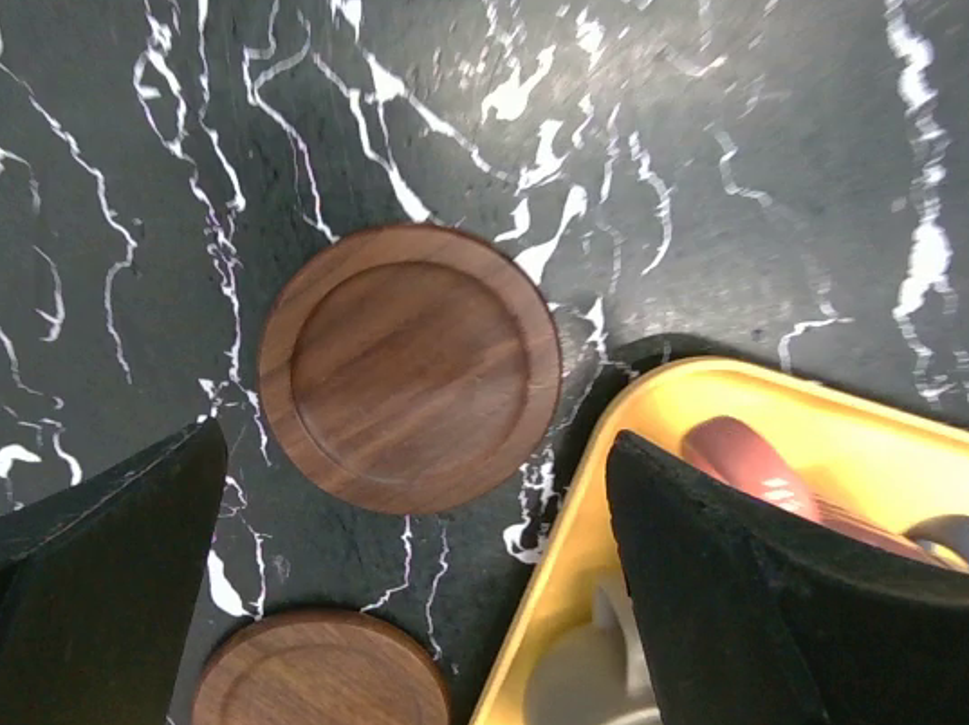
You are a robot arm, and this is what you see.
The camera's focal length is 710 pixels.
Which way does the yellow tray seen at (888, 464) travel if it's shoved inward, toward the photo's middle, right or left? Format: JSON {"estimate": "left"}
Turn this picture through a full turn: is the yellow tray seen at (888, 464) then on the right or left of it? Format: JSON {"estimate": "right"}
